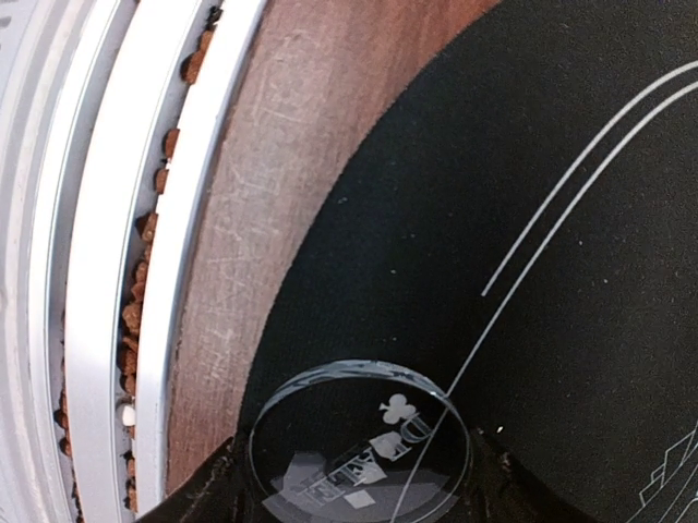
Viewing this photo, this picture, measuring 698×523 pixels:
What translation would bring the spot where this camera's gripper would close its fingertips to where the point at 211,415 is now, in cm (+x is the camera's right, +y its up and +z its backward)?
(-4.3, 0.9, -0.2)

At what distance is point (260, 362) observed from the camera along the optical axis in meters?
0.090

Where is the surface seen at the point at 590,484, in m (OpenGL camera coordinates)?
(0.087, -0.083, -0.099)

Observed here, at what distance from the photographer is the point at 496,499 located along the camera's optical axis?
70 mm

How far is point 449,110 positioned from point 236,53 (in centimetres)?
5.6

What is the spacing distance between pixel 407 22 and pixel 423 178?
4.2 cm

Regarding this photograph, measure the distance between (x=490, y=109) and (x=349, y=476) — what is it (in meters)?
0.103

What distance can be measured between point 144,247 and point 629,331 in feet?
0.478

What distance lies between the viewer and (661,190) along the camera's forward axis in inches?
3.35

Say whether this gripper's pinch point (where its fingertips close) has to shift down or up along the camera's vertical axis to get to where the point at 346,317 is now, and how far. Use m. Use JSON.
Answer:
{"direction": "up", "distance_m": 0.040}

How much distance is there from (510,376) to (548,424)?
0.024m

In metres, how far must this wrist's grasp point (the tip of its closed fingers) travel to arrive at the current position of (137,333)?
0.073

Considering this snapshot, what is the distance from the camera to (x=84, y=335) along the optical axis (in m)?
0.091

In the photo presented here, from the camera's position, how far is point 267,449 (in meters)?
0.089

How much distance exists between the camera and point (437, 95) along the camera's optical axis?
0.083 meters

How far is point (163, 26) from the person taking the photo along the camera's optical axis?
7.9 cm

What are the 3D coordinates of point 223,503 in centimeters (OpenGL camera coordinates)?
(-3.2, -5.9, -7.2)

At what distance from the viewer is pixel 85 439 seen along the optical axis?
96mm

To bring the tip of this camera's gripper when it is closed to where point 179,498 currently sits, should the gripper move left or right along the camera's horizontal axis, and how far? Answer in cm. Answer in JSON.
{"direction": "left", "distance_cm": 3.7}

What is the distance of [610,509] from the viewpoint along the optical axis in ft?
0.333

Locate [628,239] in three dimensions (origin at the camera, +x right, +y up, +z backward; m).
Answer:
(0.080, 0.006, -0.087)

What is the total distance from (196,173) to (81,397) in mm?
85
